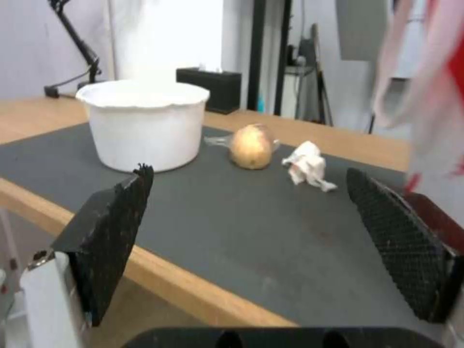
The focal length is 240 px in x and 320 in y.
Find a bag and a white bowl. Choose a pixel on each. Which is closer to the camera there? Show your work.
Bag: at (432, 103), depth: about 21.7 cm
White bowl: at (144, 122), depth: about 36.1 cm
Depths: 21.7 < 36.1
Closer to the camera: bag
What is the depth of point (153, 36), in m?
0.946
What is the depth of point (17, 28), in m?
1.093
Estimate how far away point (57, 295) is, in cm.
6.3
